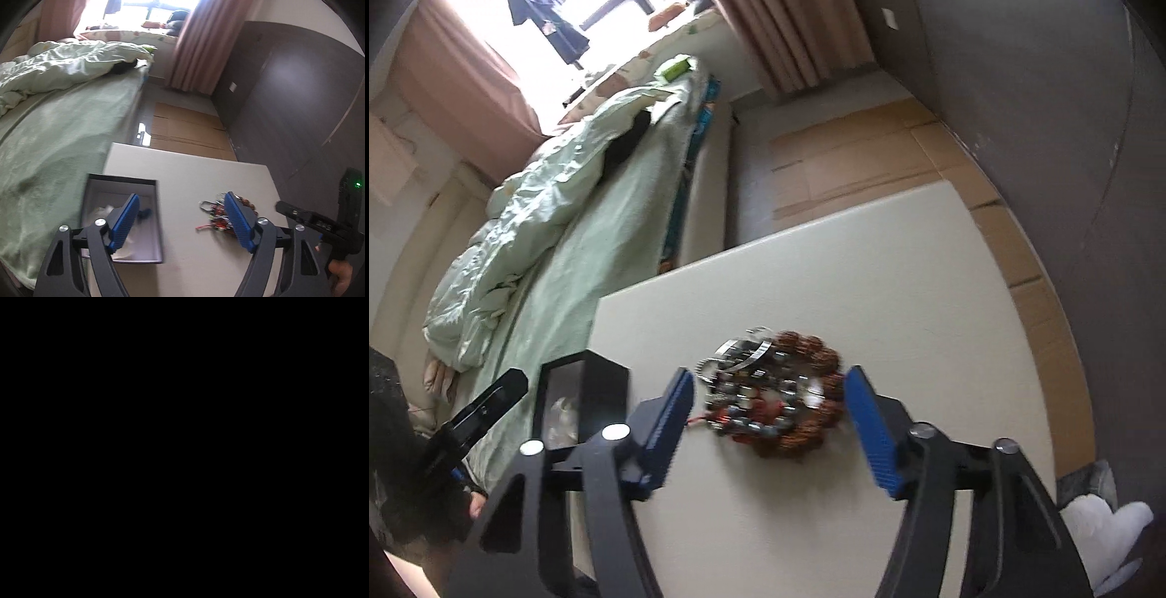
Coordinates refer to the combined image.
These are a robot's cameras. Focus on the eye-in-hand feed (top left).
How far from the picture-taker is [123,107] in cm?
39.6

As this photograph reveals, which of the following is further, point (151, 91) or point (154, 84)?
point (154, 84)

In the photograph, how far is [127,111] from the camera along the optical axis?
42.0 cm

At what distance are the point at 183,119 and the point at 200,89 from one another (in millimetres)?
642

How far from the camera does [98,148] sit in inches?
10.36

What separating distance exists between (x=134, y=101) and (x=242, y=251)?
24.02 inches

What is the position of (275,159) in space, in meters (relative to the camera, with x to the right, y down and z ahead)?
(0.556, 0.016, 0.707)

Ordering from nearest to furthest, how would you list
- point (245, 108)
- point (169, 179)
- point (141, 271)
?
point (141, 271), point (169, 179), point (245, 108)

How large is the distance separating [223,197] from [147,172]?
0.165 m

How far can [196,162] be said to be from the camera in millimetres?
322

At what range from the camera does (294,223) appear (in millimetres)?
478

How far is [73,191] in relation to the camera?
18.5 cm

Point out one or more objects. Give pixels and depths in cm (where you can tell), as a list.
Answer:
- bed [57,137]
- grey box [157,219]: 16.2 cm

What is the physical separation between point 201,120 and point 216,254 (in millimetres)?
1217

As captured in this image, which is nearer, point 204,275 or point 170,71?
point 204,275

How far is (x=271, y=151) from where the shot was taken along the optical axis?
2.439 ft

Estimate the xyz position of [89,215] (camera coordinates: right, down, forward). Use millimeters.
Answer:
(-123, 77, 143)

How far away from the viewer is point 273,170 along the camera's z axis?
70.7 centimetres
